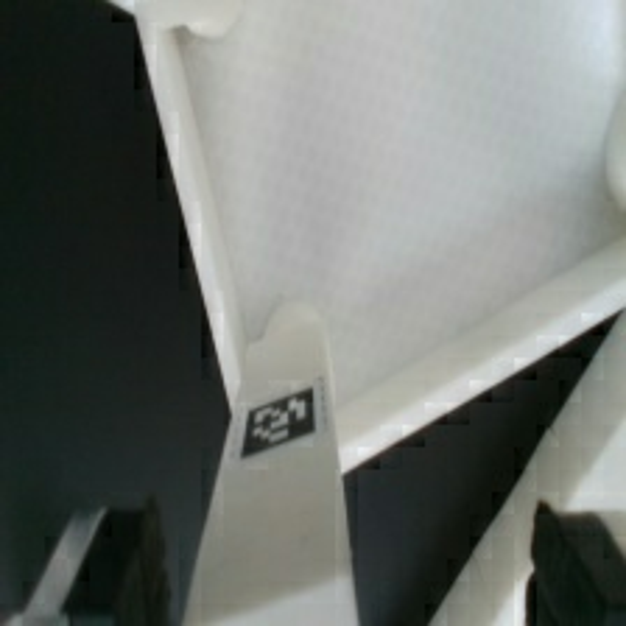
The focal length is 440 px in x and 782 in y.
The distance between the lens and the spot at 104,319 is 20 cm.
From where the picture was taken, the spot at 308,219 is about 20 cm away.
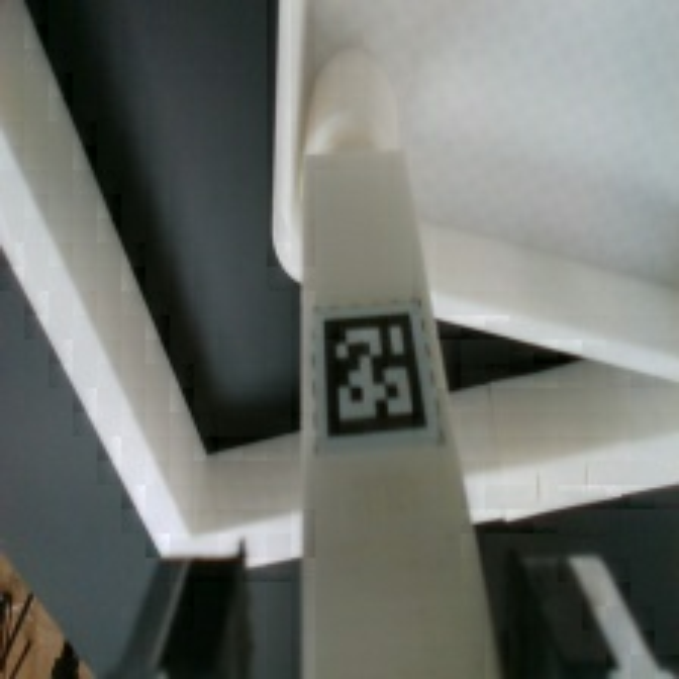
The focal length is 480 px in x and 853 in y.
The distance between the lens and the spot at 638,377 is 21 cm.
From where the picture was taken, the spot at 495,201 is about 19 cm away.
